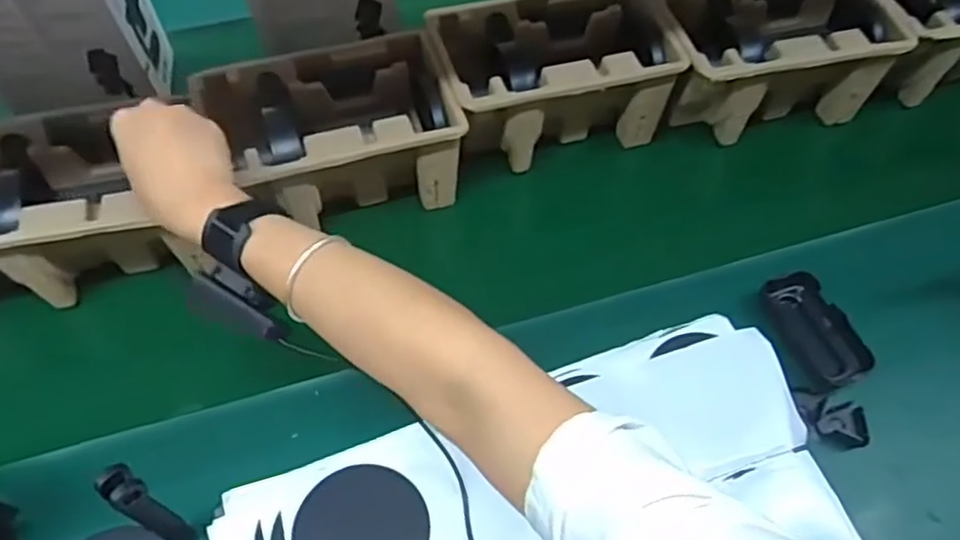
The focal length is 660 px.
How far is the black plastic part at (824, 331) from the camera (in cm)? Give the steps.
Edges: (778, 278), (852, 382)
Real span ~ 11.3 cm
Span in pixels = sqrt((852 - 778)**2 + (382 - 278)**2) = 128 px
Depth = focal length * real span / span in pixels = 660 * 11.3 / 128 = 58.3 cm
